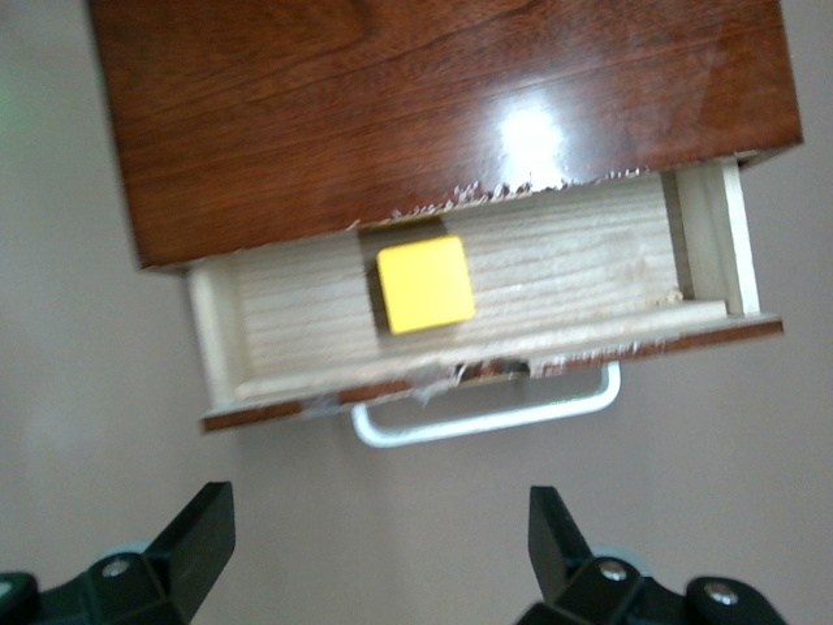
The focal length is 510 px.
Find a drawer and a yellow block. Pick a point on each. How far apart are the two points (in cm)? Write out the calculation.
Drawer: pixel (631, 266), depth: about 33.8 cm
Yellow block: pixel (423, 274), depth: about 28.9 cm
Offset across the image: about 14.1 cm
Depth offset = 33.8 - 28.9 = 4.9 cm
Total distance = sqrt(offset across the image^2 + depth offset^2) = sqrt(14.1^2 + 4.9^2) = 14.9 cm
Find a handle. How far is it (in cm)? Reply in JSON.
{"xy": [378, 436], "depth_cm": 31.1}
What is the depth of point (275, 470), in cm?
46.4
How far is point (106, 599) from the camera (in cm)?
9.7
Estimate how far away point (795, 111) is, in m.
0.251
